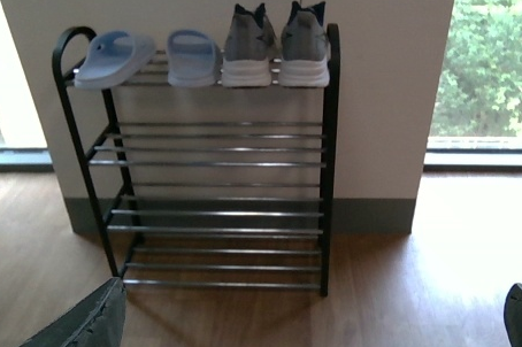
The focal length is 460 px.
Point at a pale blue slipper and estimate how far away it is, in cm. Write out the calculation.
Location: (119, 54)
Endpoints: (85, 60), (150, 60)
Apparent size = 150 − 85 = 65 px
Real size ≈ 10.6 cm
Depth = focal length × real size ÷ apparent size = 460 × 10.6 ÷ 65 = 75.0 cm
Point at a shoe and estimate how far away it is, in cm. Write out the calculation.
Location: (305, 46)
Endpoints: (303, 8), (303, 86)
Apparent size = 86 − 8 = 78 px
Real size ≈ 12.2 cm
Depth = focal length × real size ÷ apparent size = 460 × 12.2 ÷ 78 = 71.9 cm
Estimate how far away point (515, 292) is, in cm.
9.6
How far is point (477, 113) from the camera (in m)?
1.539
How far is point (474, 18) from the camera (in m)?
1.370
